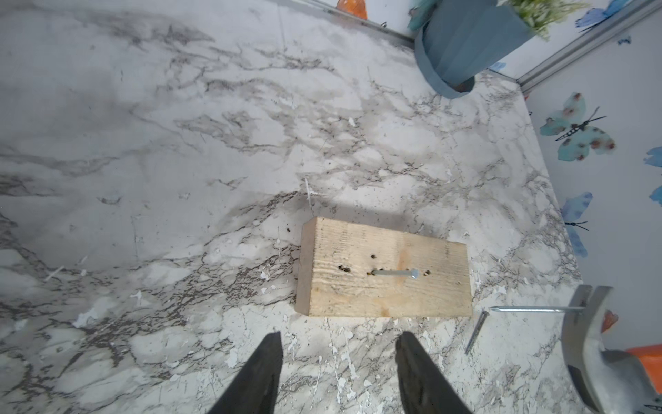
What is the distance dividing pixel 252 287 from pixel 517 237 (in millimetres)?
445

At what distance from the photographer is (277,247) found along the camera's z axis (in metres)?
0.225

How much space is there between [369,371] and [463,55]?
16.11 inches

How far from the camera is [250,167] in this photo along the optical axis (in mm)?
229

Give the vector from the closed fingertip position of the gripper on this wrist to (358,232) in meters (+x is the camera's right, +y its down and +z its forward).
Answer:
(0.023, -0.031, 0.127)

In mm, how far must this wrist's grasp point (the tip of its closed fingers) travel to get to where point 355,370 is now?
171

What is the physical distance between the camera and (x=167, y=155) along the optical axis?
7.87 inches

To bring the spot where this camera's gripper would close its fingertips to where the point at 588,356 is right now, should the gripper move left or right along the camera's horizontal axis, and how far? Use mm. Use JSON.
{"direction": "right", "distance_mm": 174}

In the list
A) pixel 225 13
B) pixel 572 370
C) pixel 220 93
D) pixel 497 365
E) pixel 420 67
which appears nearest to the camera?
pixel 572 370

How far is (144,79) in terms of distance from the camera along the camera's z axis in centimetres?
20.5

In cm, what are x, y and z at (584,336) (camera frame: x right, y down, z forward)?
(17.5, 8.2, 16.2)

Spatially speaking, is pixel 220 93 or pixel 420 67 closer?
pixel 220 93

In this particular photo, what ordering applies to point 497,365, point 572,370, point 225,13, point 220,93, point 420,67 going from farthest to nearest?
point 420,67
point 497,365
point 225,13
point 220,93
point 572,370

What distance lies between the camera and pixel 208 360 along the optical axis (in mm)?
183

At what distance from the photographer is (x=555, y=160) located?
0.564 meters

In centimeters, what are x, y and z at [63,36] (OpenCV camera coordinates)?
(-21.7, -13.1, 18.6)

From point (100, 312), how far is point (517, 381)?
485 mm

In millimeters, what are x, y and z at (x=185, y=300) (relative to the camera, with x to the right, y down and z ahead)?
(-118, 67, 184)

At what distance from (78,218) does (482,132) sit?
1.799 feet

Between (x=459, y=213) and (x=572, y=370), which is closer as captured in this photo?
(x=572, y=370)

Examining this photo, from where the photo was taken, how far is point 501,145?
452mm

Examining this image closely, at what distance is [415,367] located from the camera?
0.243 feet

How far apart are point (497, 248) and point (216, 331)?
0.408 metres

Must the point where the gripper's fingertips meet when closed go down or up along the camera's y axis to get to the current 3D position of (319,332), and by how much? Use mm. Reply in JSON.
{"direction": "down", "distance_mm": 60}

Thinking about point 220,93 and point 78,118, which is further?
point 220,93

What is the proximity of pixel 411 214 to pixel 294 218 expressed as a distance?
0.160 m

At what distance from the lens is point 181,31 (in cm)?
22.8
